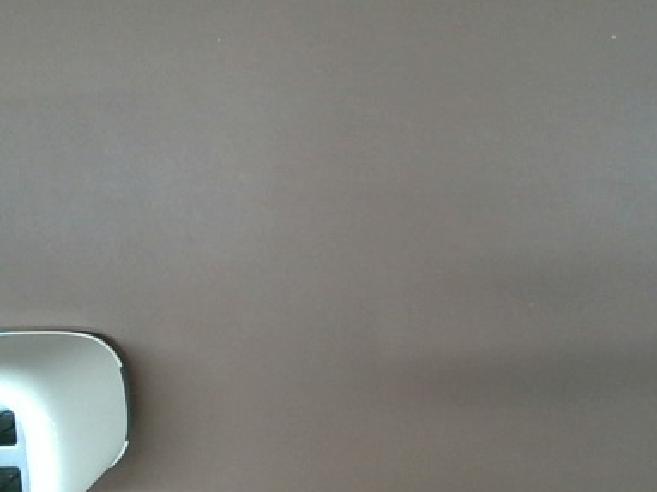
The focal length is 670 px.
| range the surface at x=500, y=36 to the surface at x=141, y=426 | 48.5 centimeters |
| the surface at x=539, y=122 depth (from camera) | 60.9 centimeters |
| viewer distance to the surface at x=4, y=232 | 61.3 centimeters |
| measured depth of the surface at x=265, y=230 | 61.2 centimeters |
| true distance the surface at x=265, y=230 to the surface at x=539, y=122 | 26.4 centimeters |
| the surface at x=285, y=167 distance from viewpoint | 61.0 centimeters |
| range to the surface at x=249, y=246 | 61.3 centimeters |
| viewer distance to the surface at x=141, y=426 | 61.9 centimeters |
